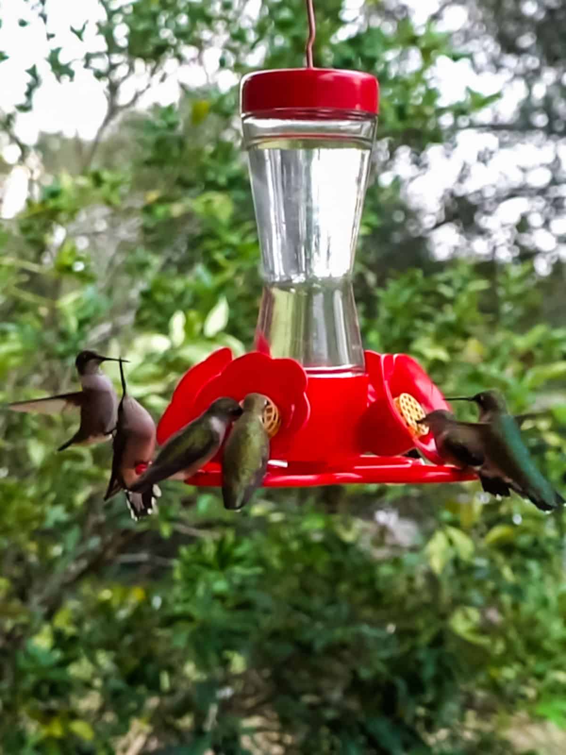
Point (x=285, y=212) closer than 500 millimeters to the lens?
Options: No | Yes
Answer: No
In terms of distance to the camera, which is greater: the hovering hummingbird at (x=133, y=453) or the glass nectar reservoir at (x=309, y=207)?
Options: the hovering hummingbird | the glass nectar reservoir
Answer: the glass nectar reservoir
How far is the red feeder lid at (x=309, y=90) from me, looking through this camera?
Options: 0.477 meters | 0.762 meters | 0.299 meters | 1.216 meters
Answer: 0.762 meters
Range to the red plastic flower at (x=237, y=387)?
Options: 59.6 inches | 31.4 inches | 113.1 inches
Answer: 31.4 inches
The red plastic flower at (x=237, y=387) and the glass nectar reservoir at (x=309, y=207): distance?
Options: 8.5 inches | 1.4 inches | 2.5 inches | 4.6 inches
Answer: 8.5 inches
